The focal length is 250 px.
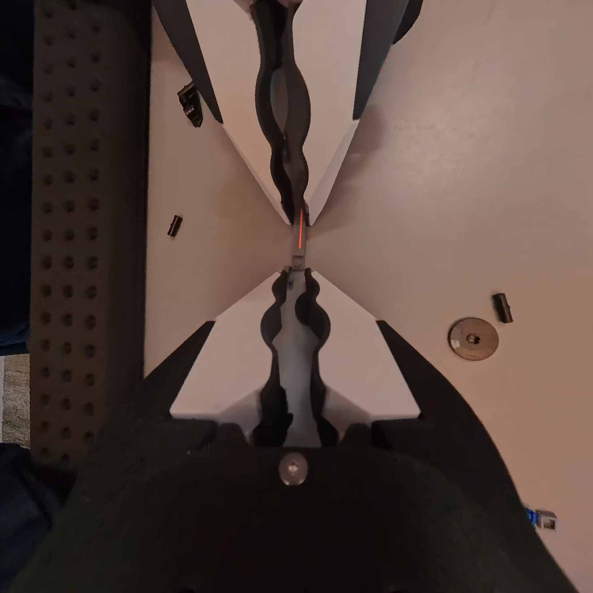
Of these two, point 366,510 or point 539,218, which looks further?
point 539,218

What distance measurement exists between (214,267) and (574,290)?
0.212 meters

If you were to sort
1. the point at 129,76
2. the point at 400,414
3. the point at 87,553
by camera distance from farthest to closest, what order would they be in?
the point at 129,76, the point at 400,414, the point at 87,553

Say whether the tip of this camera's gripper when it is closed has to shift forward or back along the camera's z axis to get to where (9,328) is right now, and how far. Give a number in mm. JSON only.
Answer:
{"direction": "forward", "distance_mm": 159}

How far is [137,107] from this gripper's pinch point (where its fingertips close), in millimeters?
179

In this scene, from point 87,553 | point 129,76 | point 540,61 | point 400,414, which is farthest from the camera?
point 129,76

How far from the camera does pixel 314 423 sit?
6.45 inches

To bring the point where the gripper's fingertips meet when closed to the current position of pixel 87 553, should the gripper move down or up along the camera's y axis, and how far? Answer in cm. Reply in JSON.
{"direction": "down", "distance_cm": 5.5}

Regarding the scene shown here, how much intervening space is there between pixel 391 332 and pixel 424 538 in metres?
0.057

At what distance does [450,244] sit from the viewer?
14.4 centimetres

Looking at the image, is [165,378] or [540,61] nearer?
[165,378]

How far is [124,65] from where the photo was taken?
0.599 ft

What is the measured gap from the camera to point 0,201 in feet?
0.722

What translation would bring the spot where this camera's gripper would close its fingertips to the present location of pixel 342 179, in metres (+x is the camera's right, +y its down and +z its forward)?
(0.029, -0.060, 0.007)

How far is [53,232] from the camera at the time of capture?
7.58 inches

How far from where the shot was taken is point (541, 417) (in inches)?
5.24

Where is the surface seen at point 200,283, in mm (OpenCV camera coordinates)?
(-72, -9, 185)

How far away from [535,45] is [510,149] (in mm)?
55

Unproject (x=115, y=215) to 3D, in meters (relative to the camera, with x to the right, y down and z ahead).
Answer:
(-0.132, -0.059, 0.181)

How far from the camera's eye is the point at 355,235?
15.8cm

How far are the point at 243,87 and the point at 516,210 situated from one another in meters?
0.152

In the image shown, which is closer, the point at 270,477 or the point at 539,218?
the point at 270,477

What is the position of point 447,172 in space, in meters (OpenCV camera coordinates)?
(0.087, -0.072, 0.145)

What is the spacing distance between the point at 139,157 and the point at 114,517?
224mm

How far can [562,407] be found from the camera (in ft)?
0.429

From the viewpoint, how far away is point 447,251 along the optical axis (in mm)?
145

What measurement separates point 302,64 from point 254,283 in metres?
0.117
